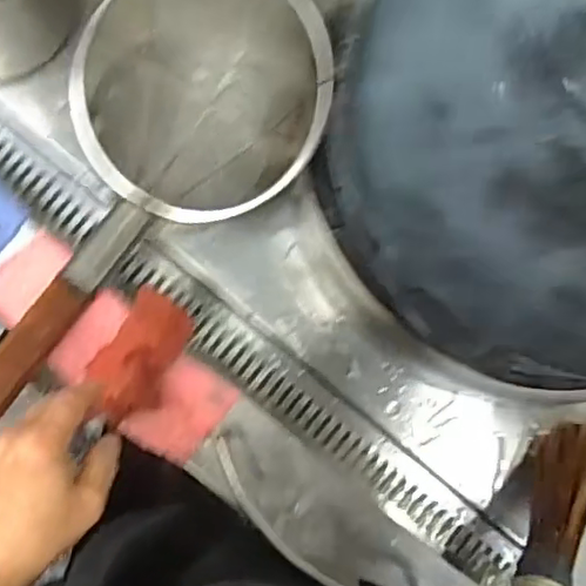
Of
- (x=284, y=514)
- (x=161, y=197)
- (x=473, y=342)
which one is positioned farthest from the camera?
(x=161, y=197)

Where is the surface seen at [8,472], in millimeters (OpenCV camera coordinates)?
(-168, 106, 399)

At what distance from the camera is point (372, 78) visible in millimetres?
559

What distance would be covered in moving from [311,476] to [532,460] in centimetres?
25.6

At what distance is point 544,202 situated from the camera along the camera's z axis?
2.124 feet

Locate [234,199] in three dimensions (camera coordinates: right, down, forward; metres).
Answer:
(-0.058, -0.090, 0.697)

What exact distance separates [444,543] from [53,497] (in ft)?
1.53

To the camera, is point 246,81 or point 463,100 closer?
point 463,100

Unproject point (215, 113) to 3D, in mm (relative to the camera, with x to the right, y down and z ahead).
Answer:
(-79, -177, 723)

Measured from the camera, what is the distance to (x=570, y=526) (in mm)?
680

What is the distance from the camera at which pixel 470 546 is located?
728mm

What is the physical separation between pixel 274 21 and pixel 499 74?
0.24 metres

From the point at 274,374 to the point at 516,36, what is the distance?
372mm

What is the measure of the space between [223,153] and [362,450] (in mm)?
332

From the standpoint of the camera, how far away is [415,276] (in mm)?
572

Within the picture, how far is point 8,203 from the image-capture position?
65.4cm

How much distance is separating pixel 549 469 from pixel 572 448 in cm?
3.1

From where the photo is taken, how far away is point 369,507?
63.8 cm

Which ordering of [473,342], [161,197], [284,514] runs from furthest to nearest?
[161,197], [284,514], [473,342]

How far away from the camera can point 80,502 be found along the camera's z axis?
0.41 m

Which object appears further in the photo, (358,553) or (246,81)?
(246,81)

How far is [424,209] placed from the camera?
1.904 ft

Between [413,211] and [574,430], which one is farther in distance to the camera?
[574,430]
